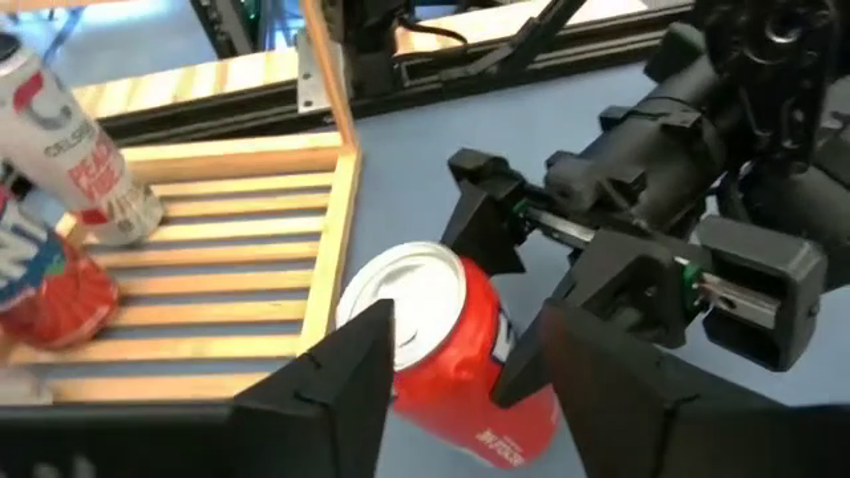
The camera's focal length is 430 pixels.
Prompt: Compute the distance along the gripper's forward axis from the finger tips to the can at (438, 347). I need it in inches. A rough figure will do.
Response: 1

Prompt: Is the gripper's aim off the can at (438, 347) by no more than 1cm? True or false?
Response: False

